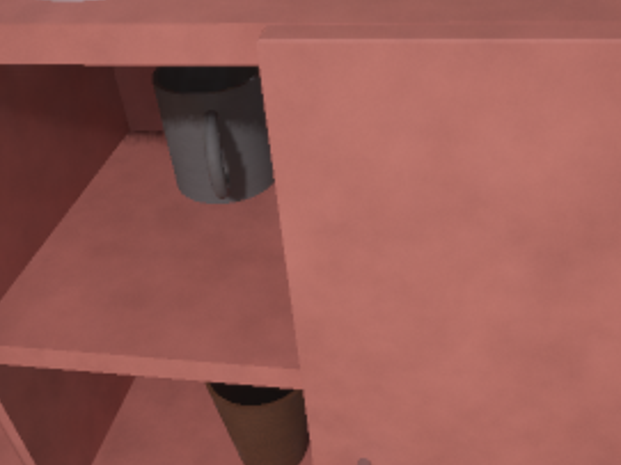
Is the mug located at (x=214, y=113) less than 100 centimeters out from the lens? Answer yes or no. Yes
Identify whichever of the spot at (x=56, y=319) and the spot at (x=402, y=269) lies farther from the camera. The spot at (x=56, y=319)
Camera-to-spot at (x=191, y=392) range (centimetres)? Around 60.0 centimeters
